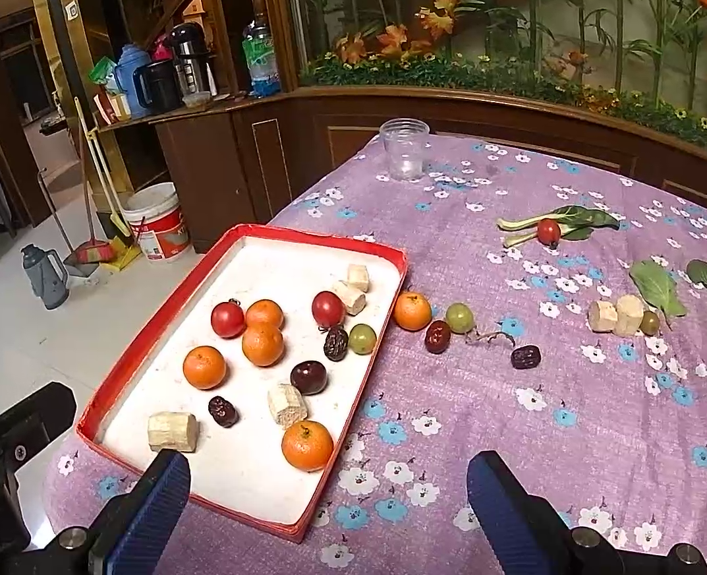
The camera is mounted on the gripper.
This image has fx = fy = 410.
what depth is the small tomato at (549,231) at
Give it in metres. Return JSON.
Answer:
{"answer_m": 0.461}
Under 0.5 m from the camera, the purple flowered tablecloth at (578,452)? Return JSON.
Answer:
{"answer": true}
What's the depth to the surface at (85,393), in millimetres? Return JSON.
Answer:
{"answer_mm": 1296}
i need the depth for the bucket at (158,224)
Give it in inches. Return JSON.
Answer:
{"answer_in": 71.3}
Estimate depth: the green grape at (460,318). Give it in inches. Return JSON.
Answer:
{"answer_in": 13.9}
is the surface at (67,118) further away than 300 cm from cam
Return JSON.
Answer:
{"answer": false}
